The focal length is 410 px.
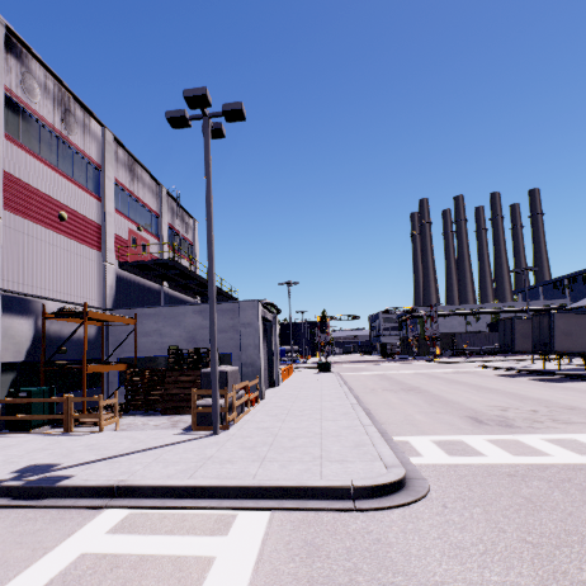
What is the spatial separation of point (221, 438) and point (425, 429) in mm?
6375

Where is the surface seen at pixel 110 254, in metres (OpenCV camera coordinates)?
(-9.91, -2.03, 21.40)

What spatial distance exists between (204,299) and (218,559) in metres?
33.4

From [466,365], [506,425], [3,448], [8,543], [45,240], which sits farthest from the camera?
[466,365]

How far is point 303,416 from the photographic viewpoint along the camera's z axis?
1424 cm

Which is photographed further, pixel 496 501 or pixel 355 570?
pixel 496 501

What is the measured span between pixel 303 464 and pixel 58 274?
568 inches

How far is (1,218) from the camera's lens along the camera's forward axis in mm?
14089

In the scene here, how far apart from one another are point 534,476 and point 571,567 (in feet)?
11.9

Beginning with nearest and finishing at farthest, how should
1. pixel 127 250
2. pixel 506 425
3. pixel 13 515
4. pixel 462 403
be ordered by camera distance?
pixel 13 515, pixel 506 425, pixel 462 403, pixel 127 250

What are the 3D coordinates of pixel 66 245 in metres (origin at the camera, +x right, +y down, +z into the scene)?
(-10.32, -2.11, 17.83)

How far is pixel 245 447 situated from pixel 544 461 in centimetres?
668

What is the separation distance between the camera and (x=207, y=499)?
6.82 metres

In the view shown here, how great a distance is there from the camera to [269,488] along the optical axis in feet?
22.5

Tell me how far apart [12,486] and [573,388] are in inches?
997

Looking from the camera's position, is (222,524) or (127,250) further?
(127,250)

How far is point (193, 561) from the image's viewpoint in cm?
485

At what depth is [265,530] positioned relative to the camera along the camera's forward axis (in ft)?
18.7

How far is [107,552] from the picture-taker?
5078 mm

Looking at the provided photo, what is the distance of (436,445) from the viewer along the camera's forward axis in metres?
10.6

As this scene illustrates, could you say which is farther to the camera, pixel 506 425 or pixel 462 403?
pixel 462 403

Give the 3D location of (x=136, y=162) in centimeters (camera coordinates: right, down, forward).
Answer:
(-1023, -831, 2611)

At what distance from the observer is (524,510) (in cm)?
636
